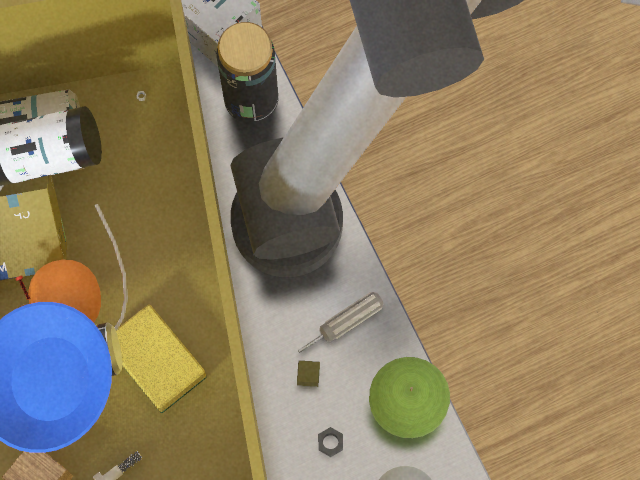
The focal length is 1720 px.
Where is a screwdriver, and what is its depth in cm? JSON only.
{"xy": [349, 318], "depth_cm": 181.6}
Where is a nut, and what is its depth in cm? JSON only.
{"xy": [326, 434], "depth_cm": 178.9}
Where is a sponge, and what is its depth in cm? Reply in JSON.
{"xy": [157, 359], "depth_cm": 179.2}
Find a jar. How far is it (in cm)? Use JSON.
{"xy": [247, 72], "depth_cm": 175.5}
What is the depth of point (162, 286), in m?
1.845
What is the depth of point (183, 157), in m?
1.885
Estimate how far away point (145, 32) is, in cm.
182.0
